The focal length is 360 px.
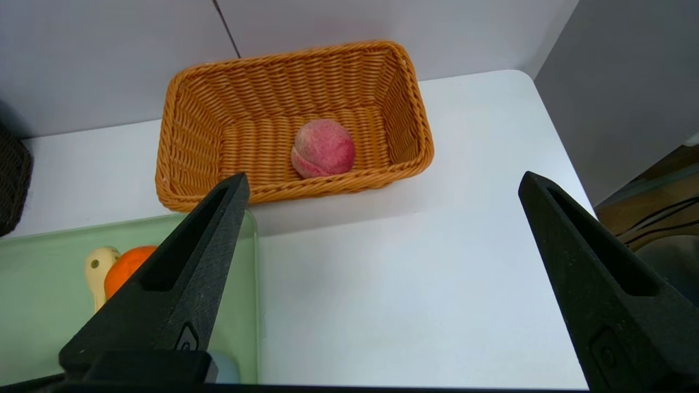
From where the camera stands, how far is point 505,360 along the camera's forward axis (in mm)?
359

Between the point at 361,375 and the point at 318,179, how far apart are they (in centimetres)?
20.5

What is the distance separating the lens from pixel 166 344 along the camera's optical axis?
0.064m

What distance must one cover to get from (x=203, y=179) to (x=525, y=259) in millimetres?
391

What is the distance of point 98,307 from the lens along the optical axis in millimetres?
397

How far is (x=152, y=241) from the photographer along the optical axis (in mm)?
435

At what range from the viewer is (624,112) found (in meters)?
0.686

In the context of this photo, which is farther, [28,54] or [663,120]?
[663,120]

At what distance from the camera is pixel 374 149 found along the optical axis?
462mm

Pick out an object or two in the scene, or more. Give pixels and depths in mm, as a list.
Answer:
- light orange-tan basket [181,137]: 411 mm
- peach [324,149]: 384 mm

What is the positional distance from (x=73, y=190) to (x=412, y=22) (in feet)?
1.641

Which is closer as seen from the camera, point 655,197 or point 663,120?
point 663,120

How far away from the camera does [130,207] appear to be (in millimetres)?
461

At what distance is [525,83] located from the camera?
0.517 meters

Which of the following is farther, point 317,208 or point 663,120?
point 663,120

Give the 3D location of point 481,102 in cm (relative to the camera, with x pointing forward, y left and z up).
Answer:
(50.5, -18.5, 13.7)

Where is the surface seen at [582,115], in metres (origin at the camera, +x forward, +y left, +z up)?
(0.726, -0.476, 0.172)

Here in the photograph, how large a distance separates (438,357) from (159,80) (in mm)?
474
